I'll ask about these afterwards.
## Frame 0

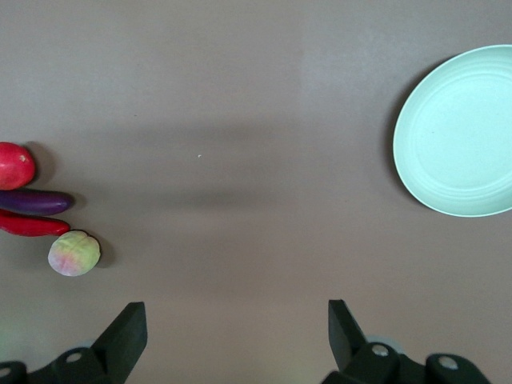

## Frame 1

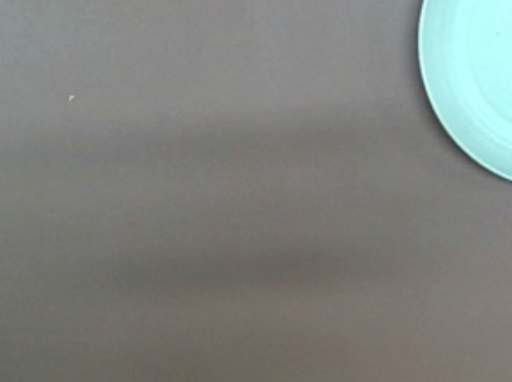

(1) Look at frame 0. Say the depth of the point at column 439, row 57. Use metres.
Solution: Approx. 0.407 m.
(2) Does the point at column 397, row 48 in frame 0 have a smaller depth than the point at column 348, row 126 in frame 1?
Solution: Yes.
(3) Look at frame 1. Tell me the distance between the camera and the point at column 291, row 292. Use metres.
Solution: Approx. 0.589 m.
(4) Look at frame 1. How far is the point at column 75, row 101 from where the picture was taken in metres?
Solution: Approx. 0.595 m.
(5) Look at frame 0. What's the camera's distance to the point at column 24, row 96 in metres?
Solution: Approx. 0.503 m.
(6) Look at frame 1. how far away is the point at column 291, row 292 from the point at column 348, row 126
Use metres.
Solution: Approx. 0.152 m.
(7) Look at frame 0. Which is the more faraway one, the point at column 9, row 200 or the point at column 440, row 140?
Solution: The point at column 9, row 200.
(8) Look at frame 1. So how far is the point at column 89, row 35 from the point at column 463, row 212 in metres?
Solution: Approx. 0.331 m.
